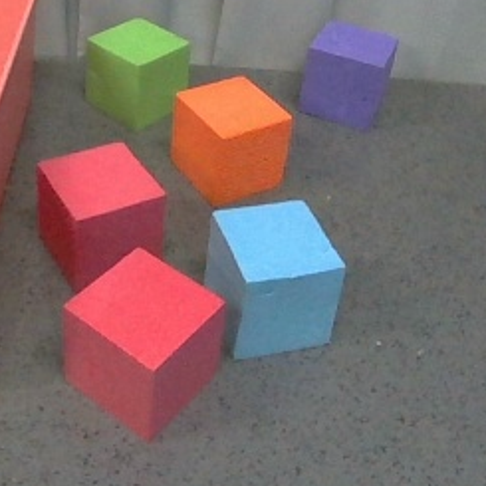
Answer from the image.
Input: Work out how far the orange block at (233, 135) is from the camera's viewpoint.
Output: 53.0 cm
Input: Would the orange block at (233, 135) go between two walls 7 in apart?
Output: Yes
